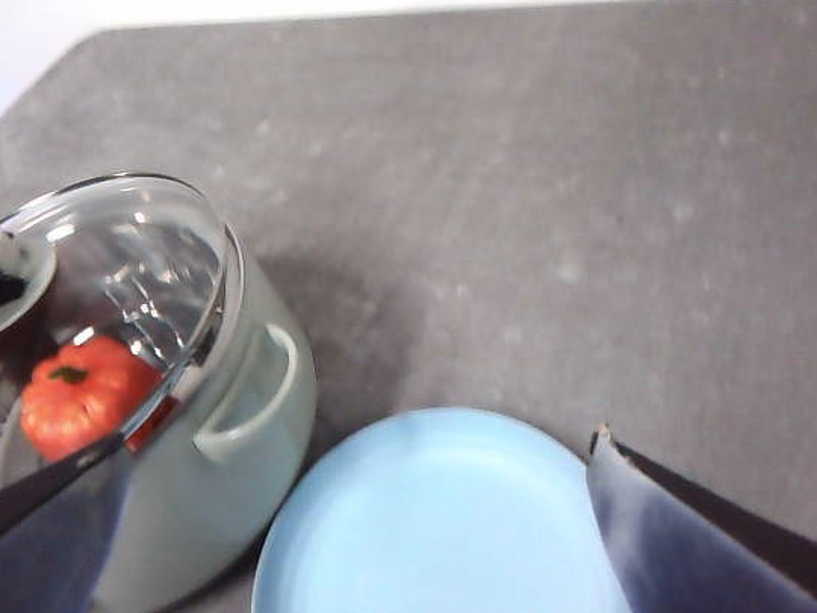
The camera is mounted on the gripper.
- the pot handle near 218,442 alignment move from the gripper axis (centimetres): left by 7 / down by 10
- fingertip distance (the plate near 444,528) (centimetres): 27
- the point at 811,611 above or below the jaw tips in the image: below
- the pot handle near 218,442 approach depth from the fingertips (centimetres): 17
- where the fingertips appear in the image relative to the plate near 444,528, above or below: above
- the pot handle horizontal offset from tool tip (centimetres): left by 7
